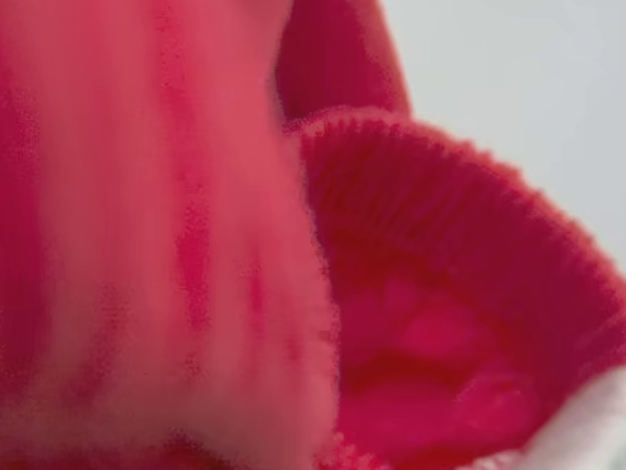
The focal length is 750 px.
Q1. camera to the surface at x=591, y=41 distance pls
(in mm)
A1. 584

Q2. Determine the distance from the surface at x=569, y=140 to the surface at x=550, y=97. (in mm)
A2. 33

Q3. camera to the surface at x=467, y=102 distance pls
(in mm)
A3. 633

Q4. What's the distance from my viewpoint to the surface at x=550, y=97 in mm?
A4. 605

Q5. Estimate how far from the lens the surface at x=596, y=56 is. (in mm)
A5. 584

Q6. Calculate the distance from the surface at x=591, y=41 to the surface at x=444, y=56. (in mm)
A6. 99

